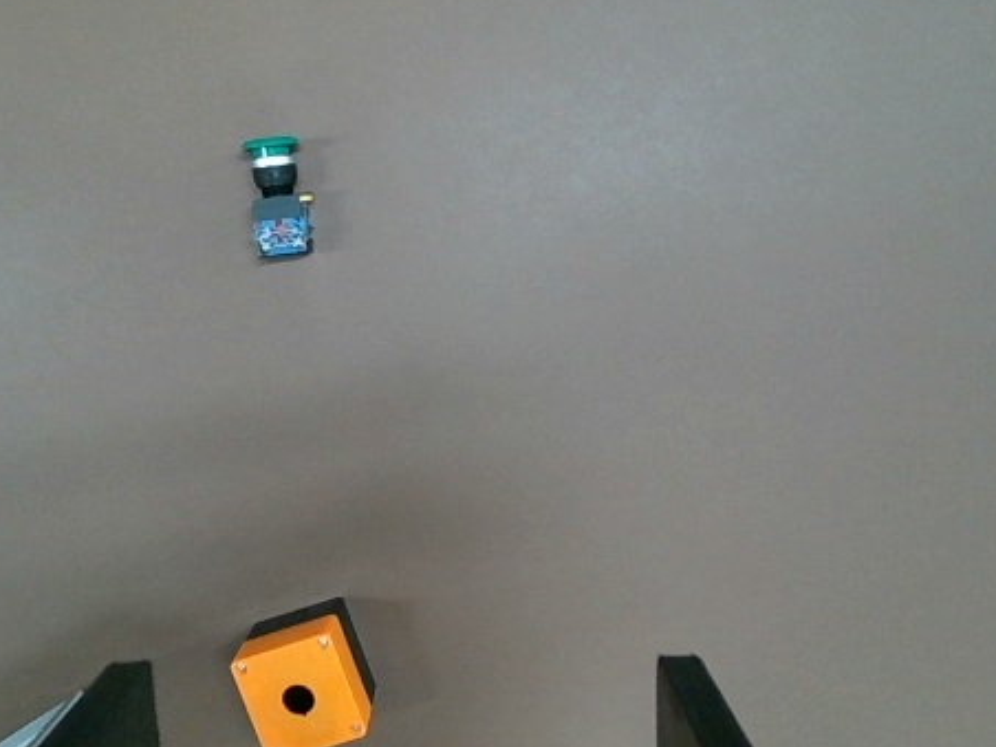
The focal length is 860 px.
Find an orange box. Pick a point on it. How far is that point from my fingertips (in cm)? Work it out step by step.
Where the fingertips would meet: pixel (407, 673), depth ~ 16.4 cm
Orange box: pixel (305, 677), depth ~ 57.0 cm
Forward = object depth - fingertip depth = 57.0 - 16.4 = 40.6 cm
Right of the fingertips ~ -9.5 cm
Down from the fingertips ~ 15.2 cm
Straight-line distance = sqrt(forward**2 + right**2 + down**2) = sqrt(40.6**2 + (-9.5)**2 + 15.2**2) = 44.4 cm
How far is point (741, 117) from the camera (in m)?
0.575
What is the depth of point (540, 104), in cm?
57.6
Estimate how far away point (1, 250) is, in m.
0.594
